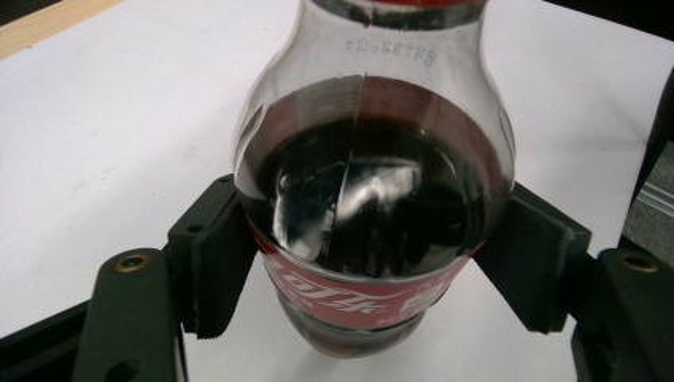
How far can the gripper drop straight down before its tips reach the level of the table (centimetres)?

~10.2 centimeters

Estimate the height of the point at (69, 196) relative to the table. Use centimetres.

~0.0 centimeters

